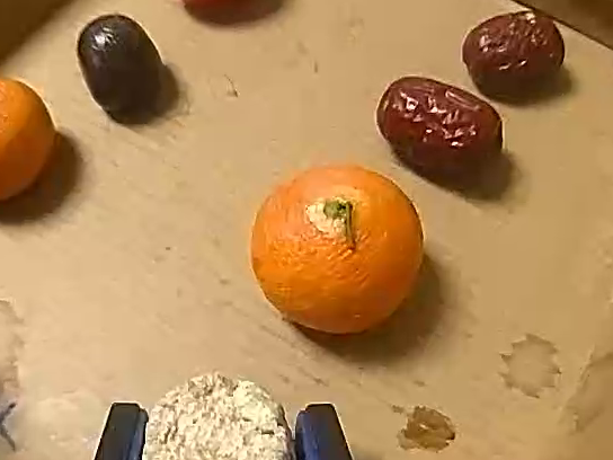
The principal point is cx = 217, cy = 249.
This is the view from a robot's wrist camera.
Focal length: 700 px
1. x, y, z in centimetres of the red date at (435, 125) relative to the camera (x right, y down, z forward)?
(5.1, -2.7, 15.2)
